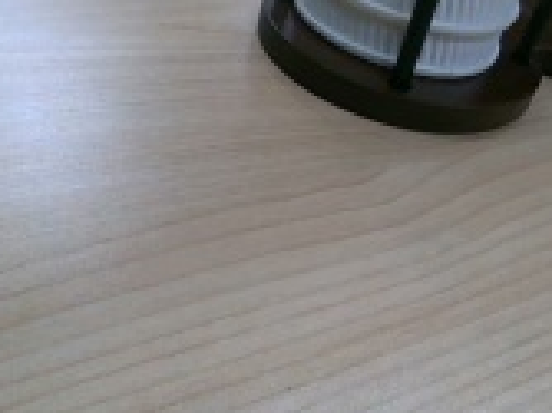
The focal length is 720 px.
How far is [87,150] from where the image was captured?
7.75 inches

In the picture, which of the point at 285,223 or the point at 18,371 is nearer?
the point at 18,371

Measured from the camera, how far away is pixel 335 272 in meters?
0.18

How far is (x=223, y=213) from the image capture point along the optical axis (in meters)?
0.19

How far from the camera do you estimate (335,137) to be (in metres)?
0.23

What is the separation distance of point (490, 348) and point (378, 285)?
1.19 inches

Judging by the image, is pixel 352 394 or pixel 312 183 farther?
pixel 312 183

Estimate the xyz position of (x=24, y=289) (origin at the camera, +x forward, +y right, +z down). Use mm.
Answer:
(155, -56, 18)

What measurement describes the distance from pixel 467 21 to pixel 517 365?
11.7 cm

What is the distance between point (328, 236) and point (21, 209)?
0.08 metres

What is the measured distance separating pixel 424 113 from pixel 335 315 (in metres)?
0.10

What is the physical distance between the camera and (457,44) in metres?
0.24

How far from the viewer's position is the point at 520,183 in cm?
23.4

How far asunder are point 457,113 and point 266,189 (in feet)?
0.26

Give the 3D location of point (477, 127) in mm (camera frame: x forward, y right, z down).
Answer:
(249, 68, -27)

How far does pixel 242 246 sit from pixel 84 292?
43 mm

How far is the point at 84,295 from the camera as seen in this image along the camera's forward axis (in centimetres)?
15.8

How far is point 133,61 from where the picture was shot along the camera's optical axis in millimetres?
239

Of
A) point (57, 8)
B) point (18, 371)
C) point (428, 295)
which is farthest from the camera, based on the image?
point (57, 8)

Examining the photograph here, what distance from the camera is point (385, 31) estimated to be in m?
0.24

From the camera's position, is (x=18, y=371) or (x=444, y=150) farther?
(x=444, y=150)

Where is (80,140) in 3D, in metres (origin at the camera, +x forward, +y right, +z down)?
(0.200, -0.055, -0.019)

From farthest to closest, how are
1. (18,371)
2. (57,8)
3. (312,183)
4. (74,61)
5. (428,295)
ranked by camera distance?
(57,8)
(74,61)
(312,183)
(428,295)
(18,371)
